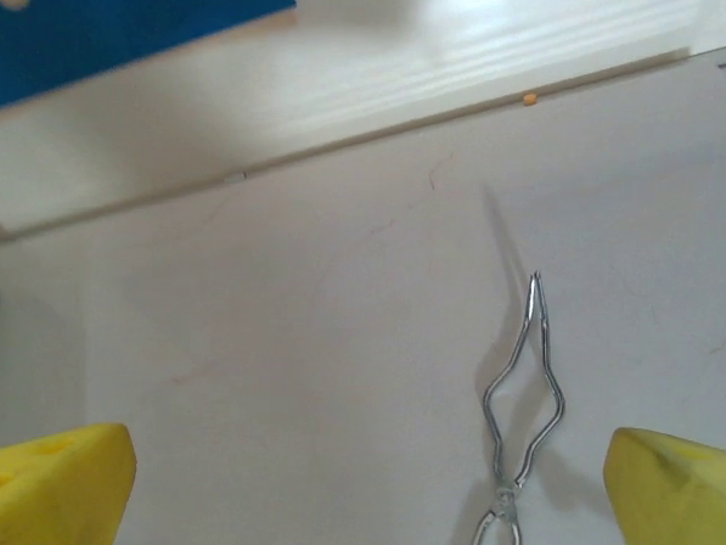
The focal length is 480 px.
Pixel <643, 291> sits 0.28 m from the camera.
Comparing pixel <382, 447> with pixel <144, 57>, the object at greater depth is pixel <144, 57>.
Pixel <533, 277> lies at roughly 0.31 m from the camera.
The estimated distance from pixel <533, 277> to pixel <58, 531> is 0.29 m.
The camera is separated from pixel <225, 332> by 0.37 m.
